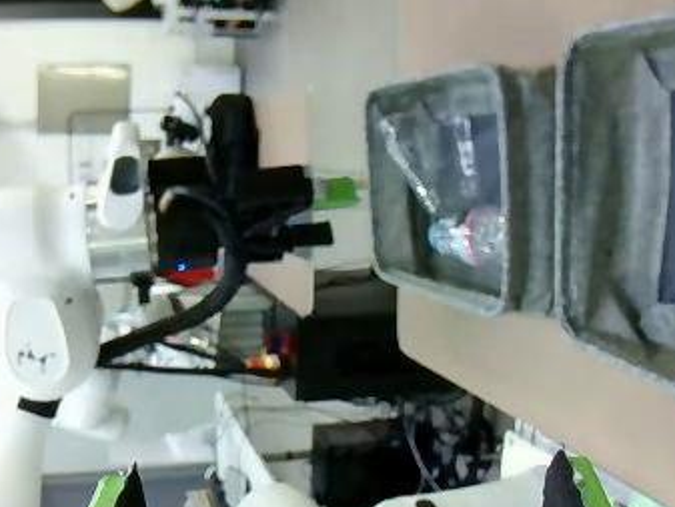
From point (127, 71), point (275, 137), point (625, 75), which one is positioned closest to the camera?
point (625, 75)

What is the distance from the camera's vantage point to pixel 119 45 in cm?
534.9

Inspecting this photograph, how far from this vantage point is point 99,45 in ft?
17.42

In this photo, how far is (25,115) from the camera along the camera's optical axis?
5.17m

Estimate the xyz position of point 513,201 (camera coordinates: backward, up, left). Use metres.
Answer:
(-0.600, 0.044, -0.147)

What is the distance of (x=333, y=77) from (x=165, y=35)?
2.34m

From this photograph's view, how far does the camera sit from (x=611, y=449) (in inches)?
22.49

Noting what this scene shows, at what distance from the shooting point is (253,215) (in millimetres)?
570

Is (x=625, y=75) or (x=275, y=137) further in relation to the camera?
(x=275, y=137)

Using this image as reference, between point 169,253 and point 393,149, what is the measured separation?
36.4 centimetres

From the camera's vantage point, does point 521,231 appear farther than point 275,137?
No

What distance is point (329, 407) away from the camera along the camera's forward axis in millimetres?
3244

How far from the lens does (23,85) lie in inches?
202.87

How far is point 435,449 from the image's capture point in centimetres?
293.5

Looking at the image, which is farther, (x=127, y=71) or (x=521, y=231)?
(x=127, y=71)

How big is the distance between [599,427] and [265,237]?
32.7 cm

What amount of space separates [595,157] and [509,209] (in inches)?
4.02

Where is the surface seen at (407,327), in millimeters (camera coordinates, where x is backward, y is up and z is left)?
(-979, -98, -94)

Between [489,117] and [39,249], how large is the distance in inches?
18.09

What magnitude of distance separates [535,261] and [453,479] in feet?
7.85

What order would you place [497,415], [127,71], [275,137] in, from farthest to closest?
[127,71], [497,415], [275,137]

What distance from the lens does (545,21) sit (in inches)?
25.37

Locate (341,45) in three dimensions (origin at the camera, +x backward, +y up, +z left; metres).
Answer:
(-3.526, 1.023, -0.028)
